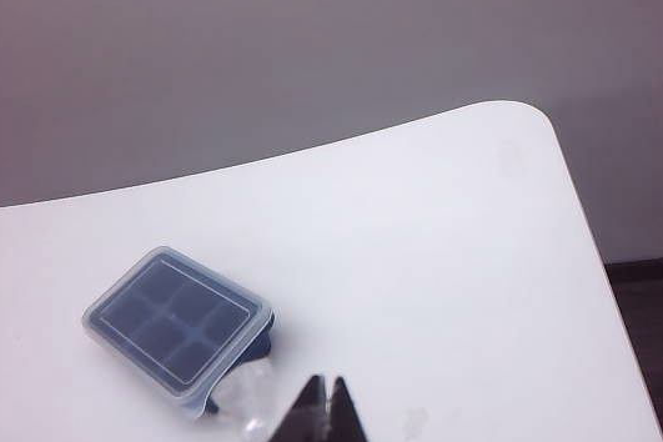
Report the distance the lid located at (179, 320) lies ahead of the fingertips along the gripper's heading. Give it in mm.
172 millimeters
Is the lid located at (179, 320) sitting left or right of the fingertips?
left
